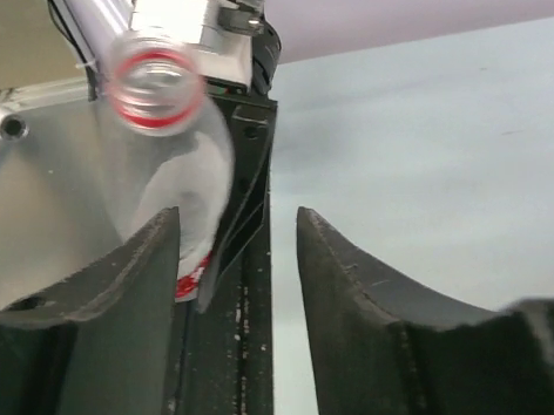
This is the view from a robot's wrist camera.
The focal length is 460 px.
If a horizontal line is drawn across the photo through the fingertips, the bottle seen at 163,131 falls above it.
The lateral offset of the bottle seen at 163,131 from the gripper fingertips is 1.0 inches to the left.
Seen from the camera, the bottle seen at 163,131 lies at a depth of 6.4 inches.
